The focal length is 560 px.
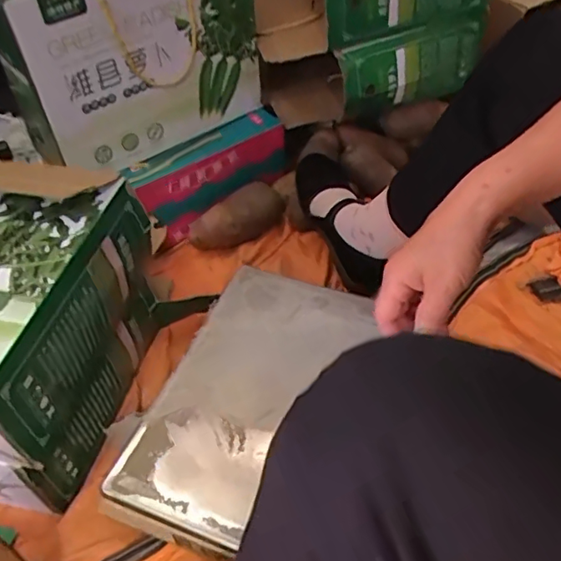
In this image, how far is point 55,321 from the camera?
0.501 m

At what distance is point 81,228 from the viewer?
54.2 centimetres

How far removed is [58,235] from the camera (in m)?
0.535

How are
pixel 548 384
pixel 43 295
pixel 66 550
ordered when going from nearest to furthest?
pixel 548 384 < pixel 43 295 < pixel 66 550

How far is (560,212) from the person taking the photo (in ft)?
1.493

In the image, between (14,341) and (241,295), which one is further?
(241,295)

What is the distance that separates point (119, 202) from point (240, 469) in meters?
0.298

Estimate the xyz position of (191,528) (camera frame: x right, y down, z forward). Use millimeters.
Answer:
(-82, 229, 517)

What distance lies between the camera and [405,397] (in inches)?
9.71

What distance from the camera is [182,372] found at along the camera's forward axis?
62.0cm

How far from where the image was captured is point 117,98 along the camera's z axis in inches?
30.94

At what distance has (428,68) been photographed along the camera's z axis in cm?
90.9

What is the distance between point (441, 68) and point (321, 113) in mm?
208

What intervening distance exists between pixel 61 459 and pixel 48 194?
0.279 metres

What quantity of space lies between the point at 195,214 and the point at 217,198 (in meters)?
0.053

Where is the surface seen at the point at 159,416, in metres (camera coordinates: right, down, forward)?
(-0.129, 0.144, 0.594)

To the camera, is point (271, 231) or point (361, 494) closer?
point (361, 494)

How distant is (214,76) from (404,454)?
772 millimetres

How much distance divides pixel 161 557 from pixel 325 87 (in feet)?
2.466

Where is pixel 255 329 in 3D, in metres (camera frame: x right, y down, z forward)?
(-0.029, 0.058, 0.667)

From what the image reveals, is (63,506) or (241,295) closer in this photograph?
(63,506)

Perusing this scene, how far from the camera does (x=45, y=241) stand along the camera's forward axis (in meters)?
0.527

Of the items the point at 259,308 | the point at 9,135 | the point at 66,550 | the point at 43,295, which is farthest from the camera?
the point at 9,135
